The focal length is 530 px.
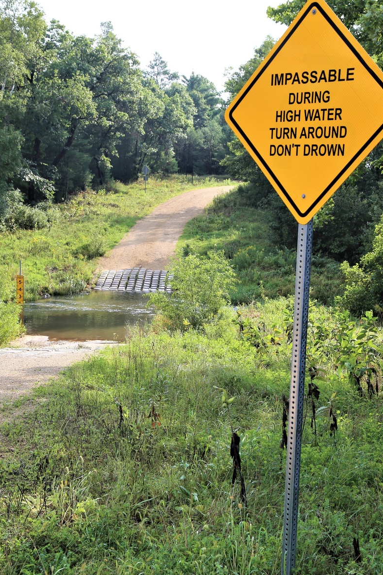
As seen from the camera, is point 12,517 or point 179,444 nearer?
point 12,517

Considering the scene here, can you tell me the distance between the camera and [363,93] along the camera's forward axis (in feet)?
8.21

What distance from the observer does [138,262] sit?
23.3 meters

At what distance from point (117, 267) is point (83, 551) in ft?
65.8

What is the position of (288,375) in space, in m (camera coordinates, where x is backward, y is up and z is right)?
(-6.39, -1.06, 1.17)

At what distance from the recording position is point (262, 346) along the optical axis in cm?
788

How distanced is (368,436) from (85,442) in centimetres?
237

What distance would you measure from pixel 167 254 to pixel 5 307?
38.4 feet

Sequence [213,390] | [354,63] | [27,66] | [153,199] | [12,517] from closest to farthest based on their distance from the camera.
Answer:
[354,63]
[12,517]
[213,390]
[27,66]
[153,199]

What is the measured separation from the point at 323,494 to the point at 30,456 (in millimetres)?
2218

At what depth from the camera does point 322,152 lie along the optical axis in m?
2.64

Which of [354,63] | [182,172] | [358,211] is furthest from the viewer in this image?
[182,172]

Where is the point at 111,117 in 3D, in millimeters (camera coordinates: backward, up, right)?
(-36270, 11555, -5411)

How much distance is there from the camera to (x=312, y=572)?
9.07 feet

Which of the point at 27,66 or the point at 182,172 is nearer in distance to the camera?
the point at 27,66

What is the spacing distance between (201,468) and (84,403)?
6.24 feet

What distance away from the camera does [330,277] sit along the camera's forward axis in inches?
764

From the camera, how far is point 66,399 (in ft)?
18.5

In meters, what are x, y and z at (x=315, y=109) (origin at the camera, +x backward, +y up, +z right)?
(-2.63, 0.88, 0.61)

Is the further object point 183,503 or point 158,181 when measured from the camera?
point 158,181

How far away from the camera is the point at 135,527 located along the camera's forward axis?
3.18 meters

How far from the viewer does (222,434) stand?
177 inches

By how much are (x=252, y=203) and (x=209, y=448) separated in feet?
92.7
